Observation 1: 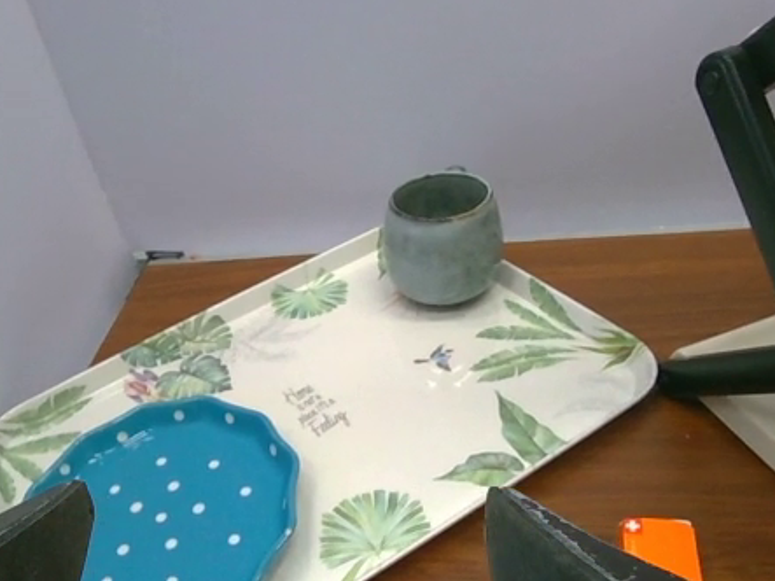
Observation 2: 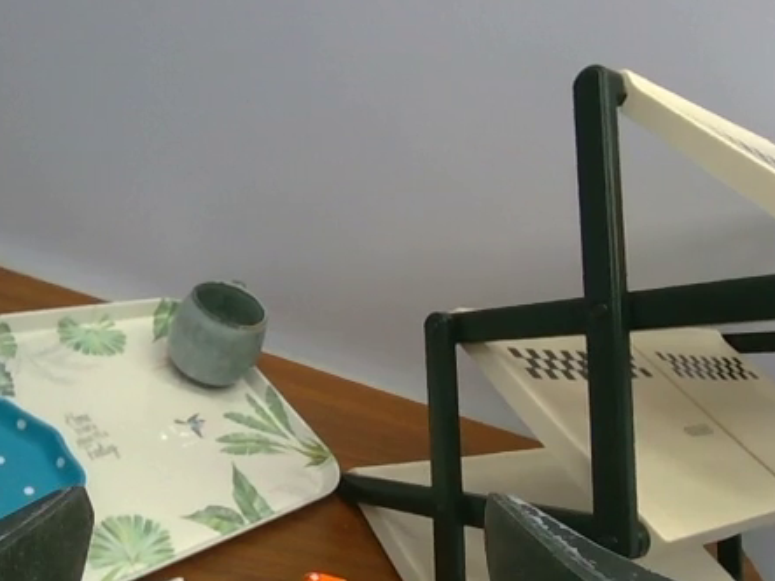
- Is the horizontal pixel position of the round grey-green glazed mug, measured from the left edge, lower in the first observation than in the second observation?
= no
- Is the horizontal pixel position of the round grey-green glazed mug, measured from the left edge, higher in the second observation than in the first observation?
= no
